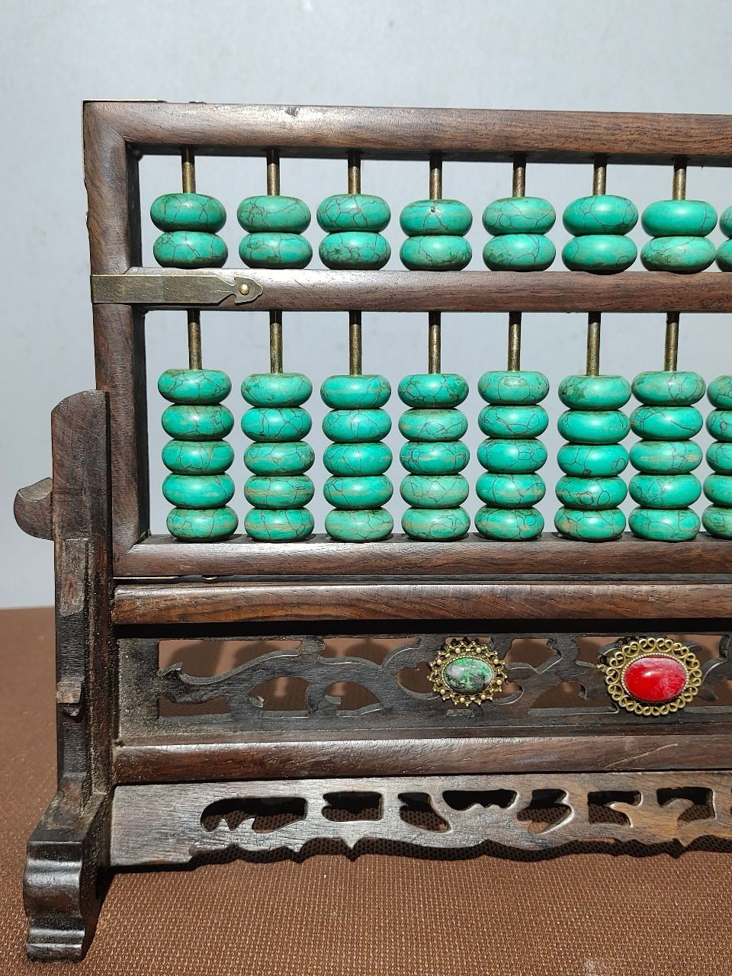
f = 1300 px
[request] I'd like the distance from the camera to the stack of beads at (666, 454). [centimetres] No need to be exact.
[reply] Depth: 35 centimetres.
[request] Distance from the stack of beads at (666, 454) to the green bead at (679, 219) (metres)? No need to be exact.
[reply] They're about 0.06 metres apart.
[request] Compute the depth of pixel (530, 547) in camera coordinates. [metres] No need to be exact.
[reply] Around 0.34 metres.
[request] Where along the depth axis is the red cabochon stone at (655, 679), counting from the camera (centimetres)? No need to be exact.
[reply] The camera is 35 centimetres from the red cabochon stone at (655, 679).
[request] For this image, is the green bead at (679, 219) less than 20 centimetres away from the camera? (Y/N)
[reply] N
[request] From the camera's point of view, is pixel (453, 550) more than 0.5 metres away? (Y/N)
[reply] N
